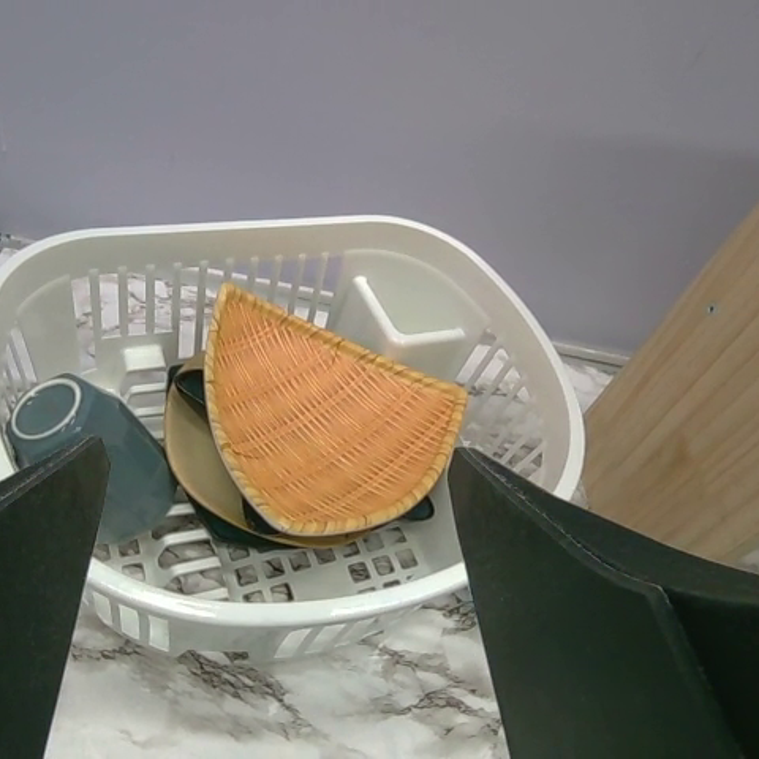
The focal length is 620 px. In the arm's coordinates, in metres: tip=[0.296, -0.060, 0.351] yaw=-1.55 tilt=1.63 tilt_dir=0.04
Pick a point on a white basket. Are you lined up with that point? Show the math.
White basket: pixel (60, 275)
Spot straight below the gripper: below the image
Offset right in the image ≈ -0.142 m
Offset up in the image ≈ 0.292 m
Image right, in the arm's axes = (cos(yaw), sin(yaw)) = (cos(-1.55), sin(-1.55)) = (0.021, -1.000)
Image up, in the arm's axes = (-sin(yaw), cos(yaw)) = (1.000, 0.021)
Move = offset right × image right + offset up × image up = -0.142 × (0.021, -1.000) + 0.292 × (1.000, 0.021) = (0.289, 0.148) m
Target = tip + move = (0.296, -0.060) + (0.289, 0.148) = (0.585, 0.088) m
Length of the move = √(0.289² + 0.148²) = 0.325 m
Lined up (within 0.02 m)? 0.325 ≥ 0.02, so no
